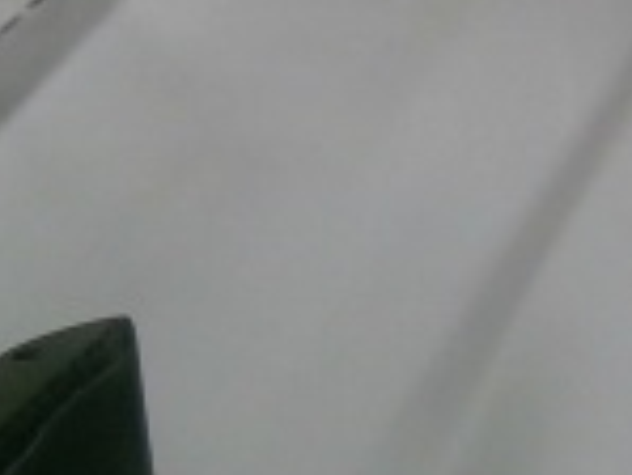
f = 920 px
Estimate the camera's range to point (31, 192).

I'd say 23.3 cm.

Give the depth of point (566, 447) relative to the camera.

It's about 18.3 cm away.

Tell me: point (557, 388) or point (146, 14), which is nearer the camera?

Should be point (557, 388).

Camera-to-point (205, 120) range?

Depth: 23.9 cm.

What's the range from the camera to point (468, 36)?

24.7 cm.

What's the distance from my viewpoint to point (494, 396)?

The depth is 19.0 cm.

